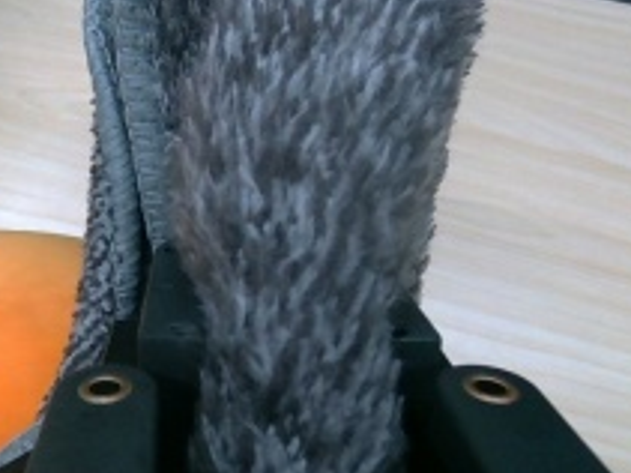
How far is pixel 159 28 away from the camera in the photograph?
92mm

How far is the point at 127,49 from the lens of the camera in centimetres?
9.1

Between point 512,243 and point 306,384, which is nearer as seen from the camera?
point 306,384

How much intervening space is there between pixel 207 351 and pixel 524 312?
0.238 meters

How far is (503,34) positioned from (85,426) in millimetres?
364

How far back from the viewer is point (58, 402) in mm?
65

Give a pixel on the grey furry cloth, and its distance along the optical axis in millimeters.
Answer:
(306, 109), 75 millimeters

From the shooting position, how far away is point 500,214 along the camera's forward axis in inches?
12.41

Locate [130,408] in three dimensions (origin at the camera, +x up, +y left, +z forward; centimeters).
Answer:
(-1.8, 1.9, 6.5)

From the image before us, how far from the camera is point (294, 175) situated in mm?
75

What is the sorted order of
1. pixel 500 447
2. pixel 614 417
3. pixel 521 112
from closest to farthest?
pixel 500 447 < pixel 614 417 < pixel 521 112

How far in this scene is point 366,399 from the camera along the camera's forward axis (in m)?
0.075

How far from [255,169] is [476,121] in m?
0.285

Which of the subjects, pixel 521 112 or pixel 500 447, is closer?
pixel 500 447

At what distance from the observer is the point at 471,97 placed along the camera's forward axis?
35.0 cm

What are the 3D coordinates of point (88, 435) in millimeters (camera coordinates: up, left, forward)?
(-20, 22, 61)

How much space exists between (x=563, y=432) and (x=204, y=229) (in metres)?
0.044

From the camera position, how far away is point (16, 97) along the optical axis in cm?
30.3
